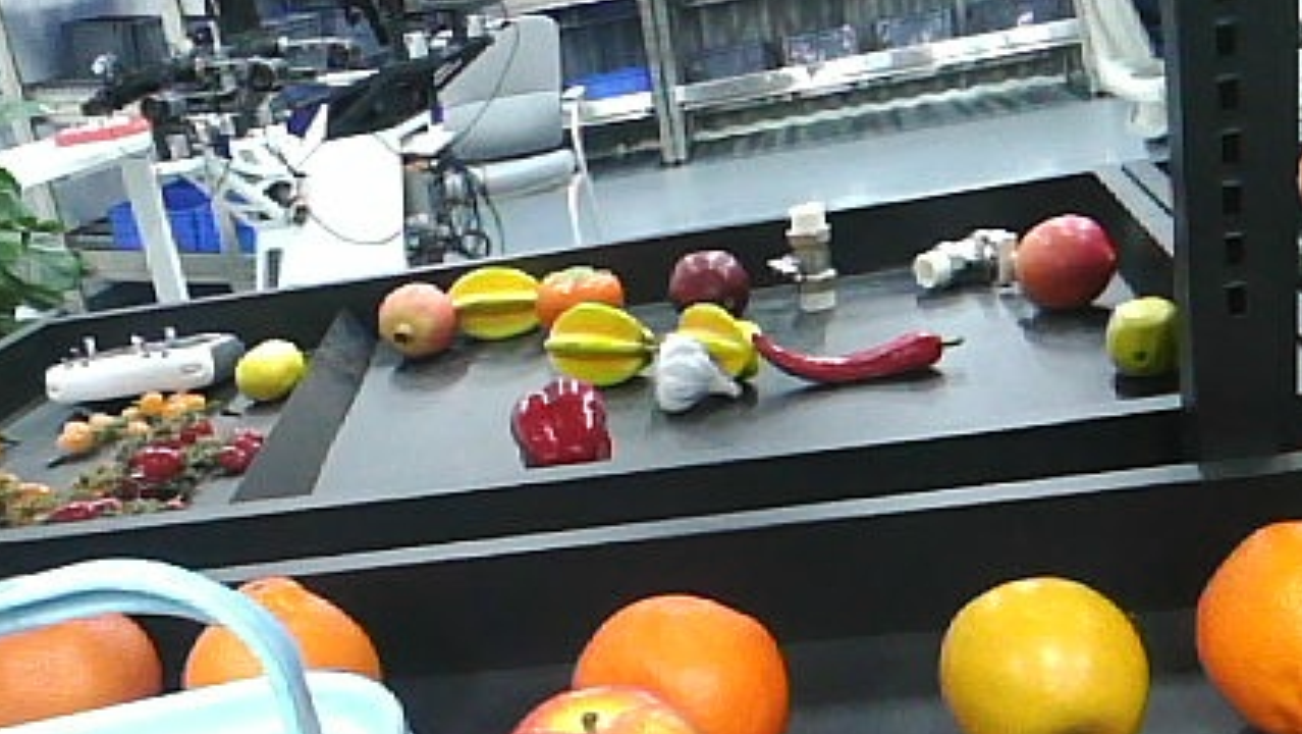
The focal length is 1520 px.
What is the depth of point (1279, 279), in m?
0.74
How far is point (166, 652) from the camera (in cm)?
84.5
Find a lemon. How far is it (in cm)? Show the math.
Location: (1043, 662)
Edge pixels: (939, 678), (1147, 678)
Apparent span = 1147 - 939 = 208 px
True span ≈ 8.1 cm
Distance from the camera = focal length × true span / apparent span = 1520 × 8.1 / 208 = 59.2 cm
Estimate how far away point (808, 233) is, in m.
1.41
